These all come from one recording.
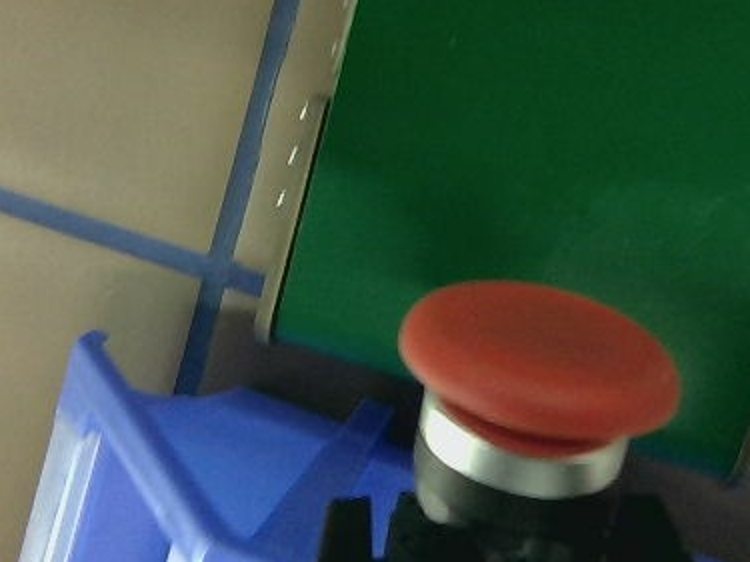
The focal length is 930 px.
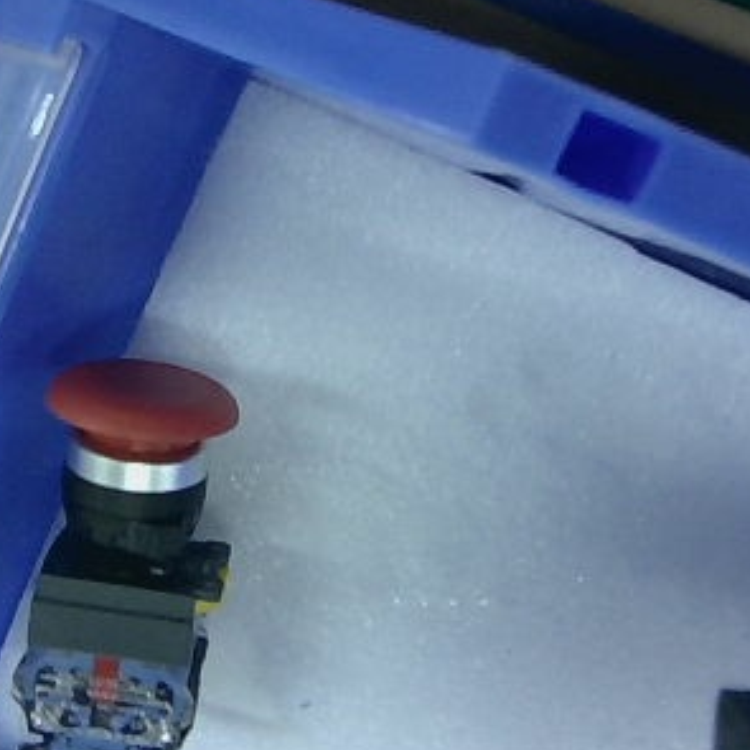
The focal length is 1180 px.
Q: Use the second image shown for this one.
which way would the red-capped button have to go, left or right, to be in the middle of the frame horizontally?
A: right
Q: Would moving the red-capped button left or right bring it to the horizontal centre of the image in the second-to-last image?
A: left
